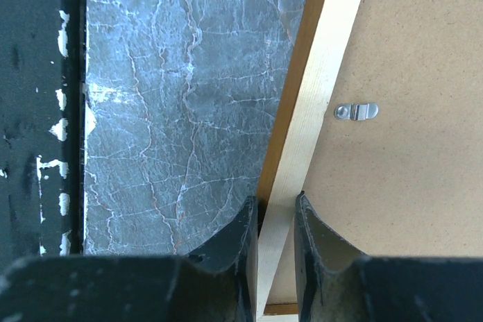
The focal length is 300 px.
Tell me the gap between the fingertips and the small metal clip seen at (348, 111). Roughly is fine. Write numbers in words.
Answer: Fifty-five millimetres
